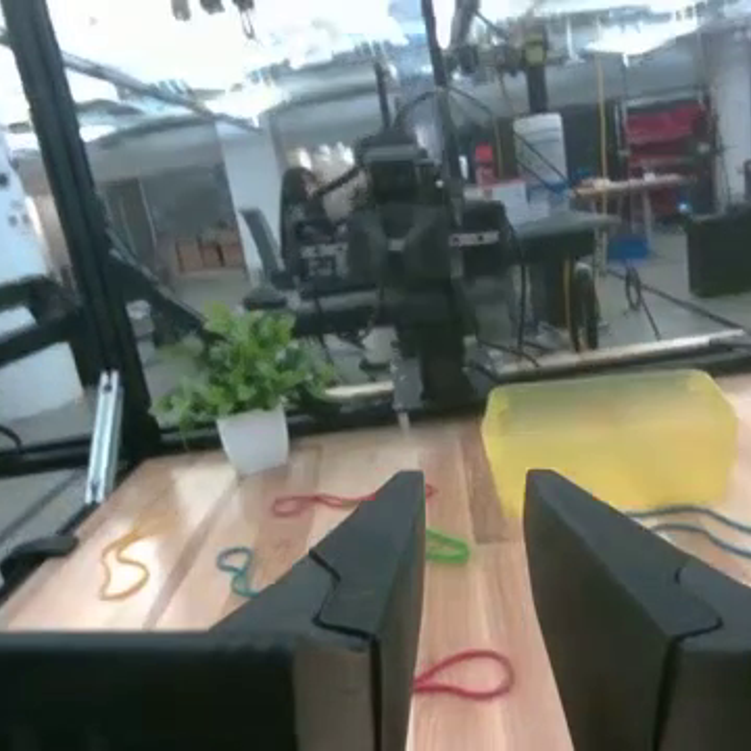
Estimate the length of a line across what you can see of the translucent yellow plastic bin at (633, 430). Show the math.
Real size ≈ 17.7 cm
Edge pixels: (487, 448), (735, 436)
Size in pixels = sqrt((735 - 487)^2 + (448 - 436)^2) = 248 px
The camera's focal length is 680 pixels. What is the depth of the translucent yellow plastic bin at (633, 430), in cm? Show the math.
Distance from the camera = focal length * real size / size in pixels = 680 * 17.7 / 248 = 48.5 cm
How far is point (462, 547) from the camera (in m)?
0.494
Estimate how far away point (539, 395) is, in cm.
61.3
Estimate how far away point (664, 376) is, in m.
0.591
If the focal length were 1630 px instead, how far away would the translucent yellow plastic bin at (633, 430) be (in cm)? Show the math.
Distance from the camera = focal length * real size / size in pixels = 1630 * 17.7 / 248 = 116.3 cm
